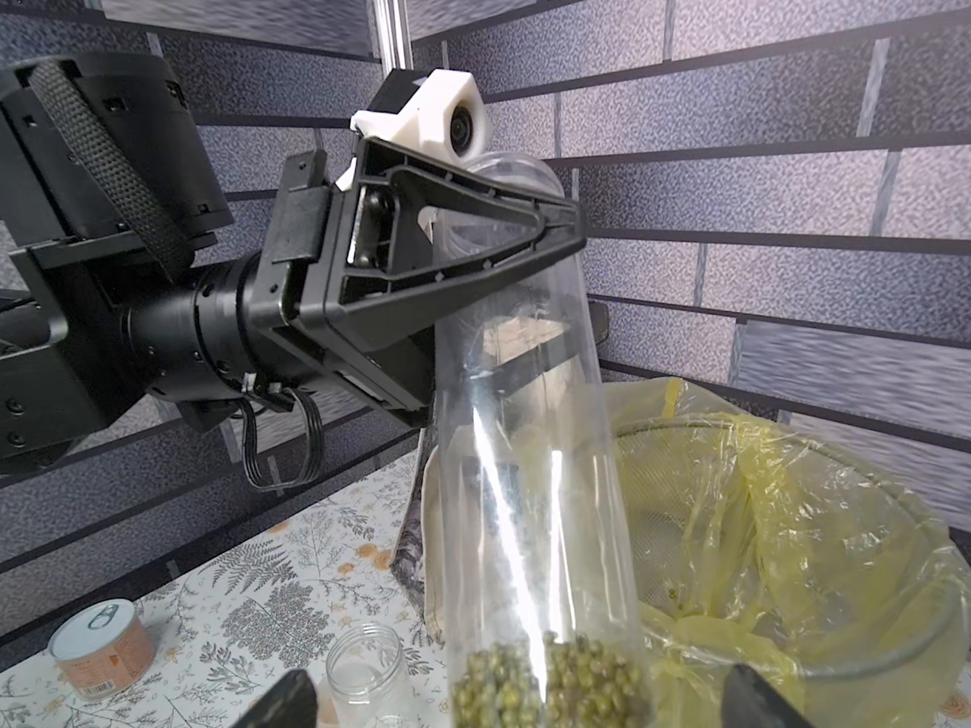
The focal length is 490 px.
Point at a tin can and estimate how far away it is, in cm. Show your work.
Pixel: (103, 648)
Endpoints: (78, 612), (130, 684)
Size in pixels = √((130 - 78)² + (684 - 612)²) = 89 px
Physical size ≈ 9.7 cm
Depth = focal length × physical size / size in pixels = 490 × 9.7 / 89 = 53.4 cm
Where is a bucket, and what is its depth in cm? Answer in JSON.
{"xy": [893, 498], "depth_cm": 31.8}
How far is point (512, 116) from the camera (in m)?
0.71
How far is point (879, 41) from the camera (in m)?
0.44
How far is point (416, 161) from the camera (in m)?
0.17
